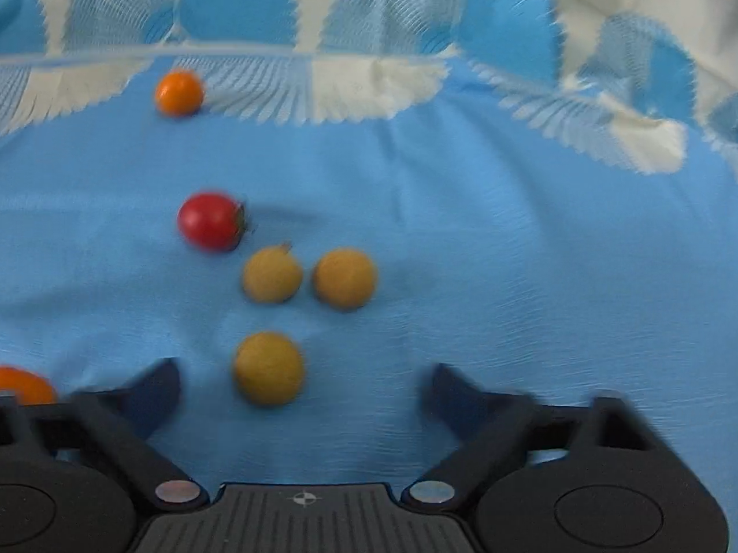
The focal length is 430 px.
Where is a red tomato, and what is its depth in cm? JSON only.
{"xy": [210, 222], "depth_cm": 20.3}
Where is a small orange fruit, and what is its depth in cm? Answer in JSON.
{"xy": [178, 93], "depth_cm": 29.9}
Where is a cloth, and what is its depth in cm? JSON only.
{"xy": [514, 253], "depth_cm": 20.8}
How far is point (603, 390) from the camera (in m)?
0.148
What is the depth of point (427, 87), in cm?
34.3
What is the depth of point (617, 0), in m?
0.345
